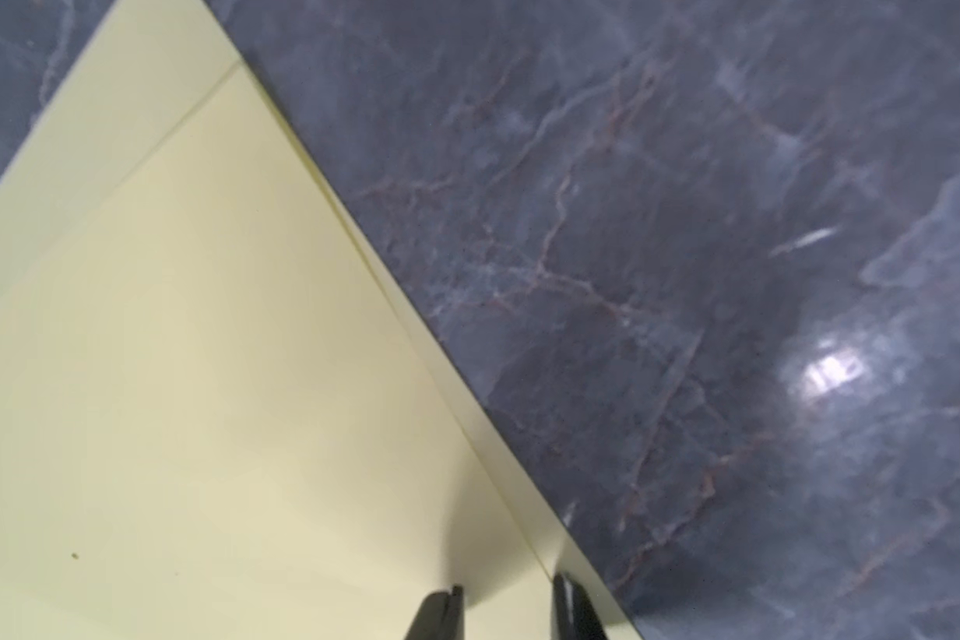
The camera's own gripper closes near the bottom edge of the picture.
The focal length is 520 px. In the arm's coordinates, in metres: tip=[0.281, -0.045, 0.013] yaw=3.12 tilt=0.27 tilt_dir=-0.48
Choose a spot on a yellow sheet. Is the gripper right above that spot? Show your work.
Yellow sheet: pixel (170, 464)
Where the gripper would land: (510, 606)
Offset right in the picture ≈ -0.073 m
Offset up in the picture ≈ 0.019 m
Picture right, in the arm's axes = (cos(yaw), sin(yaw)) = (cos(3.12), sin(3.12)) = (-1.000, 0.022)
Picture up, in the arm's axes = (-sin(yaw), cos(yaw)) = (-0.022, -1.000)
Move = offset right × picture right + offset up × picture up = -0.073 × (-1.000, 0.022) + 0.019 × (-0.022, -1.000) = (0.073, -0.021) m
Target = tip + move = (0.281, -0.045) + (0.073, -0.021) = (0.354, -0.066) m
Length of the move = √(0.073² + (-0.021)²) = 0.076 m
Lined up (within 0.02 m)? 0.076 ≥ 0.02, so no
